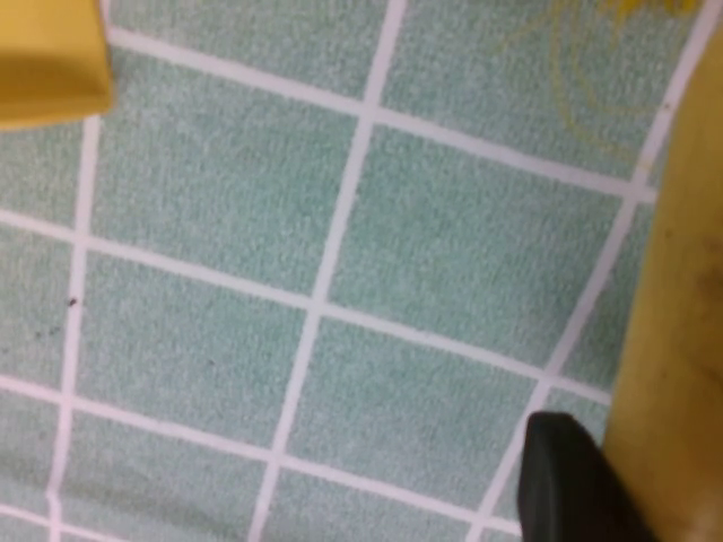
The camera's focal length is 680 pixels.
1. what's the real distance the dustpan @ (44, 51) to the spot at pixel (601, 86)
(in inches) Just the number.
3.6
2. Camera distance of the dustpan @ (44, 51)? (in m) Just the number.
0.116
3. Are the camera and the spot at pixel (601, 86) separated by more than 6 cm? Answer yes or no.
Yes.
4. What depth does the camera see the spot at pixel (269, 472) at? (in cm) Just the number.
15.3
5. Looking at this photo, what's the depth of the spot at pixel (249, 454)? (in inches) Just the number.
6.0
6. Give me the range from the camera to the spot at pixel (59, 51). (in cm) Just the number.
11.5
